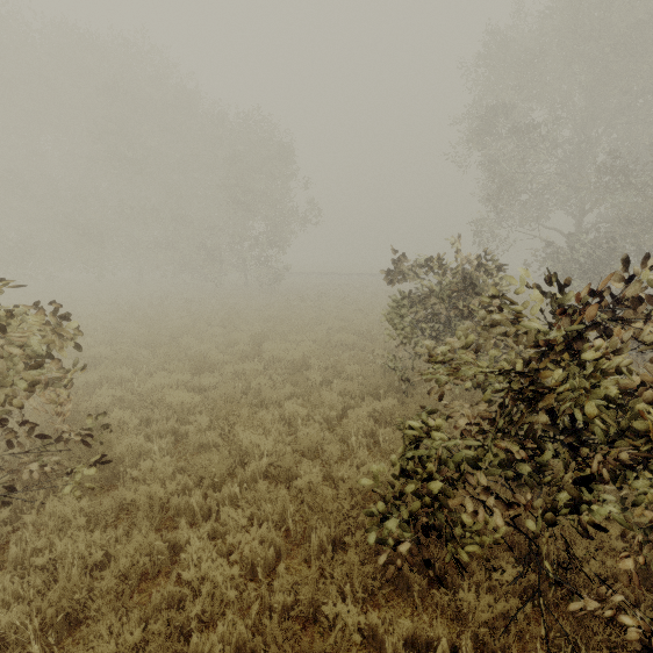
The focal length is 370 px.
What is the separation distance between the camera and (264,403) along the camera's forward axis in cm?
841

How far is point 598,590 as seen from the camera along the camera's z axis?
3.35 m

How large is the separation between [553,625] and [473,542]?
1.10 meters

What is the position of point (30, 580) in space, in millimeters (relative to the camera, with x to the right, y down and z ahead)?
(-2946, 2523, 3740)

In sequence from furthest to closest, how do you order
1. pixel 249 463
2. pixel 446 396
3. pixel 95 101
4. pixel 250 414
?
pixel 95 101 → pixel 446 396 → pixel 250 414 → pixel 249 463

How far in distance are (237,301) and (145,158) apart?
10.8 meters

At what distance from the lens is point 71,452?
5.92 m

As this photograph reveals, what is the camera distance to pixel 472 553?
4.33 meters

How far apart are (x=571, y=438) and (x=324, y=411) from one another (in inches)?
199

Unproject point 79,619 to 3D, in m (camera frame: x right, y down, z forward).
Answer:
(-2.41, 2.86, 3.68)

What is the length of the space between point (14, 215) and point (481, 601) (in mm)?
31746

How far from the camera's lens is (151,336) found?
1240 centimetres

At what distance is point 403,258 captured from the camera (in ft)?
27.2

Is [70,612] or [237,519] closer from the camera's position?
[70,612]

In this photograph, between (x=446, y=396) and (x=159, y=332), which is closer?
(x=446, y=396)

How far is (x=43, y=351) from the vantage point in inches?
185

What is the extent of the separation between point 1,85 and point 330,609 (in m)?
31.5

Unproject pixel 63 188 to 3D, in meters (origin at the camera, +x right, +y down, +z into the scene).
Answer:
(-18.63, -9.76, 25.95)

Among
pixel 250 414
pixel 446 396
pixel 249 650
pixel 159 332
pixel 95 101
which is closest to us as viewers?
pixel 249 650

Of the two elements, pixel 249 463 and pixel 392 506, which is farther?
pixel 249 463

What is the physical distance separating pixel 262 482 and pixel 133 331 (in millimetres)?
11703

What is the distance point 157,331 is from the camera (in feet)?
45.2

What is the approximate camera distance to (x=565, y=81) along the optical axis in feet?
68.2
